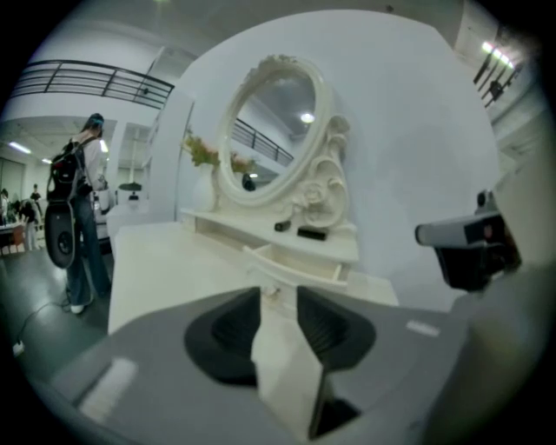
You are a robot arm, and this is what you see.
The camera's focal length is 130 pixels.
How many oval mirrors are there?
One
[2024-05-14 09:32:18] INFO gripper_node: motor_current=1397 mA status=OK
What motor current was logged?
1397 mA
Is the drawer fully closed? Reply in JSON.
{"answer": "no"}
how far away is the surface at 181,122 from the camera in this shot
Approximately 0.888m.
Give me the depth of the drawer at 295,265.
0.244m.
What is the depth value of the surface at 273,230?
Maybe 0.316m.
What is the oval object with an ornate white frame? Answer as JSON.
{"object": "mirror"}
